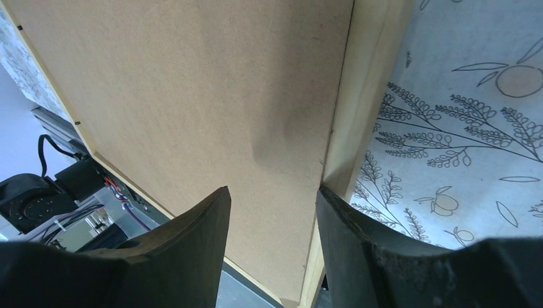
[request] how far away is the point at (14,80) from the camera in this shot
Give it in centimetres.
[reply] 56.4cm
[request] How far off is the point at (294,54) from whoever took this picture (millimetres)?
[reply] 118mm
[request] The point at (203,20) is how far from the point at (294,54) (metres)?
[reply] 0.054m
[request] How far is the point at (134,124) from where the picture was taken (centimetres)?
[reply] 26.5cm
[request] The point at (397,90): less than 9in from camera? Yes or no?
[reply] yes
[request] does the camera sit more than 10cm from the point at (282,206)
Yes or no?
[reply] yes
